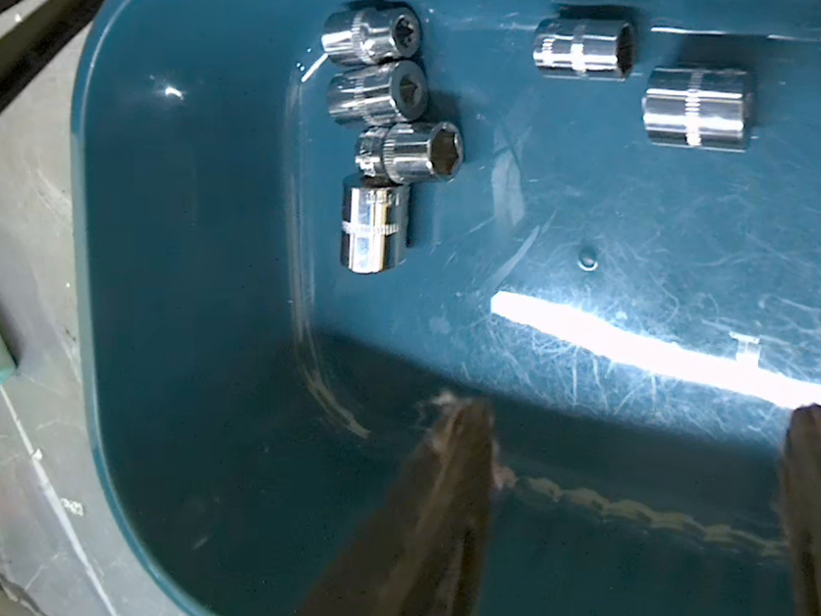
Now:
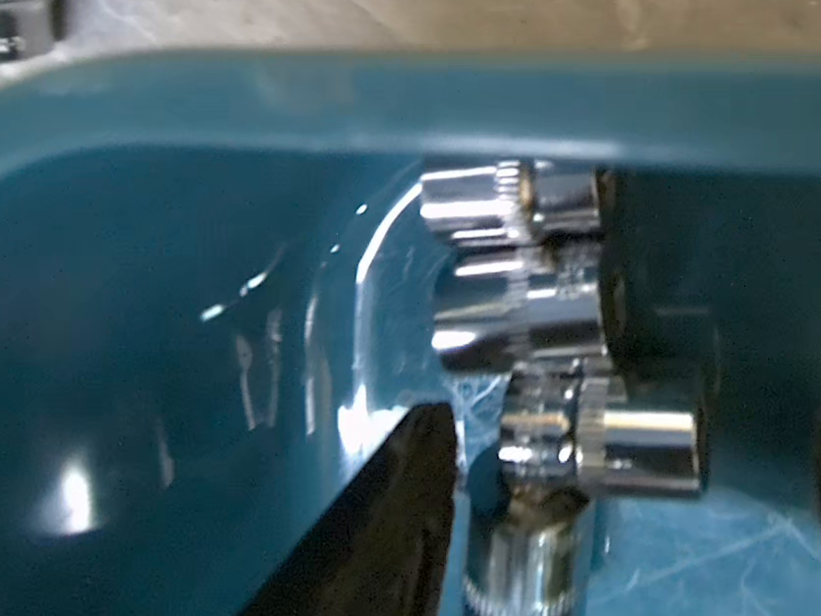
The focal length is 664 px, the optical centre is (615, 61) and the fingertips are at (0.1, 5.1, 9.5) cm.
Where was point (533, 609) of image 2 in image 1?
[373, 227]
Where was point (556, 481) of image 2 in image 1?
[384, 176]
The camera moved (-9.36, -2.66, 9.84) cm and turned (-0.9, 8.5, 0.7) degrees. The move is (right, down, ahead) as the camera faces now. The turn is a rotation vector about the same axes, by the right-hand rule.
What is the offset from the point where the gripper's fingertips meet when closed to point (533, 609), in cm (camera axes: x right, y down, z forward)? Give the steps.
In image 1: (373, 227)
Lens distortion: small
Without the rotation = (373, 227) rotated by (0.9, -8.5, -0.7) degrees = (258, 231)
Disparity in y = 231 - 609 = -378 px
Pixels from centre = 231 - 61 = 170 px
Depth = (focal length * move down - pixels from centre * move ahead) / disparity = (664 * (-2.66) - 170 * 9.84) / (-378) = (-1766.24 - 1672.8) / (-378) = -3439.04 / (-378) = 9.1 cm
Right of the camera ~ -1.1 cm
Down from the camera ~ 7.0 cm
From the fingertips = (right, down, depth) - fingertips = (-1.1, 7.0, 9.1) - (0.1, 5.1, 9.5) = (-1.2, 1.9, -0.4) cm
Between the fingers? maybe
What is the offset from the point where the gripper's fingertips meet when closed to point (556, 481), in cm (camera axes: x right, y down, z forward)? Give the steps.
In image 1: (384, 176)
Lens distortion: small
Without the rotation = (384, 176) rotated by (0.9, -8.5, -0.7) degrees = (269, 176)
Disparity in y = 176 - 481 = -305 px
Pixels from centre = 176 - 61 = 115 px
Depth = (focal length * move down - pixels from centre * move ahead) / disparity = (664 * (-2.66) - 115 * 9.84) / (-305) = (-1766.24 - 1131.6) / (-305) = -2897.84 / (-305) = 9.5 cm
Right of the camera ~ -0.9 cm
Down from the camera ~ 5.6 cm
From the fingertips = (right, down, depth) - fingertips = (-0.9, 5.6, 9.5) - (0.1, 5.1, 9.5) = (-1.0, 0.5, 0.0) cm
Between the fingers? yes
